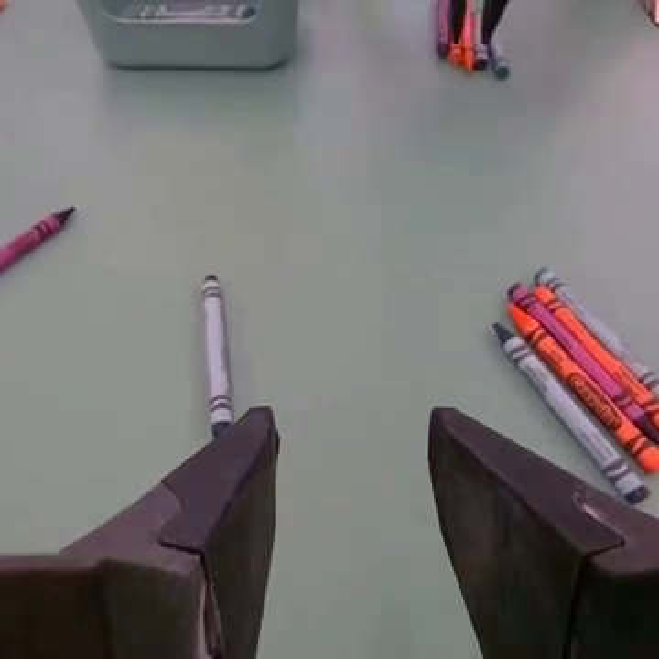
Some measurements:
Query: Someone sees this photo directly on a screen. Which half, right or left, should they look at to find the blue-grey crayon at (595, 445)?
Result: right
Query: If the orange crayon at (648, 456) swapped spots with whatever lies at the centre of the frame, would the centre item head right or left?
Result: right
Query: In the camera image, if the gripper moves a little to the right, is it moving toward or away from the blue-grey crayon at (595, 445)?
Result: toward
